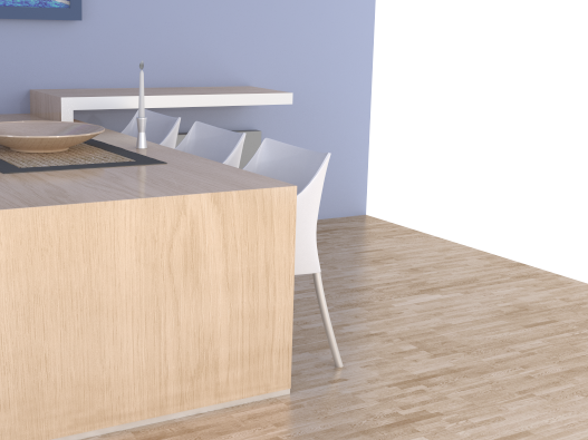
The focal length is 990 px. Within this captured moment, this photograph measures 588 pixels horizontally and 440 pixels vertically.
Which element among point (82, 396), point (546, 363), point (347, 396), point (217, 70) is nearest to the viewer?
point (82, 396)

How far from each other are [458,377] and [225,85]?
2667 mm

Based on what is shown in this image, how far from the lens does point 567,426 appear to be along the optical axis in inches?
125

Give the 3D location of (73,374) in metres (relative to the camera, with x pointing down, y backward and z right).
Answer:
(0.45, -2.92, -0.65)

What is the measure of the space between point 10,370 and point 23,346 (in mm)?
74

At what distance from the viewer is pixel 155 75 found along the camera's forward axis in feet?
17.7

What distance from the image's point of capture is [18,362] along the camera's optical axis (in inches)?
111

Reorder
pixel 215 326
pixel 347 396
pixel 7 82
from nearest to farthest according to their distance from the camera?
pixel 215 326
pixel 347 396
pixel 7 82

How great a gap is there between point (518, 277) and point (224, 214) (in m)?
2.31

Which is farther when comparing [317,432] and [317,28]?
[317,28]

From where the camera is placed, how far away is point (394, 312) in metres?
4.31

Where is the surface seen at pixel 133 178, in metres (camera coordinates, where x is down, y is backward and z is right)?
(-0.14, -3.25, -0.53)

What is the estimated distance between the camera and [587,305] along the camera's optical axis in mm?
4500

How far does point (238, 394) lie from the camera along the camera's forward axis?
3.25m

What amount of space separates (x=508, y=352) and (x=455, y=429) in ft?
2.65

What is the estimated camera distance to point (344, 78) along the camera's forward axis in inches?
240

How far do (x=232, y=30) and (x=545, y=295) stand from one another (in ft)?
7.58

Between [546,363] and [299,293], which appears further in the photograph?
[299,293]

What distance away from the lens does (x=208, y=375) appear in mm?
3172

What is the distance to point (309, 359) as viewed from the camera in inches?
146

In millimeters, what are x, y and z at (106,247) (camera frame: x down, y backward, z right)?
(81, -2897, -547)

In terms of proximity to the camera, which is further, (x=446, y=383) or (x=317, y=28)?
(x=317, y=28)

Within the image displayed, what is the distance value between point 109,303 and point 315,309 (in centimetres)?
154
